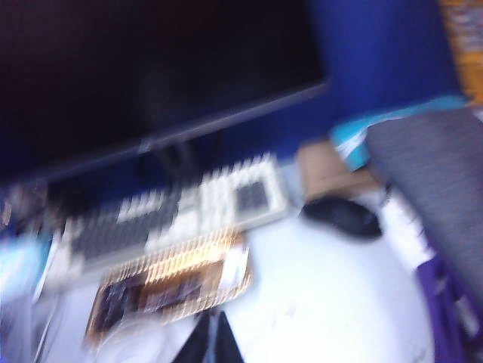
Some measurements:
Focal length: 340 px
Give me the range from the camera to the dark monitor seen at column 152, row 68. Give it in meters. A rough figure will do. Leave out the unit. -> 0.50
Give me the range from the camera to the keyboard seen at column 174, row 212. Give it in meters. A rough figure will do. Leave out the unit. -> 0.61
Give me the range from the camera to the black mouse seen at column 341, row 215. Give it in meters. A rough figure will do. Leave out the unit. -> 0.47
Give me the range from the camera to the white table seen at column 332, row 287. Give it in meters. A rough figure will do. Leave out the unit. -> 0.42
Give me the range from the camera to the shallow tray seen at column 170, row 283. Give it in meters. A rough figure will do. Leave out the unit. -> 0.49
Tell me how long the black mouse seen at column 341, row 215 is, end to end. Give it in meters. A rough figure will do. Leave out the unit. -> 0.11
